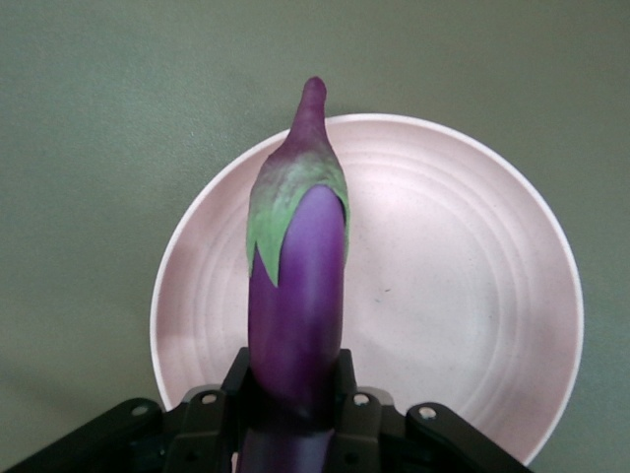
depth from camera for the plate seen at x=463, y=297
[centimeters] around 19 centimeters
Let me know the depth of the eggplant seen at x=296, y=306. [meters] around 0.12 meters
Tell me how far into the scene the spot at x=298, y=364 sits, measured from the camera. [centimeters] around 12 centimeters
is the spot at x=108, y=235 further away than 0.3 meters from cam no
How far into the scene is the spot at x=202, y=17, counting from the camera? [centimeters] around 19 centimeters
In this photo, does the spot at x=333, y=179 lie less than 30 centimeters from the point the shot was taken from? yes
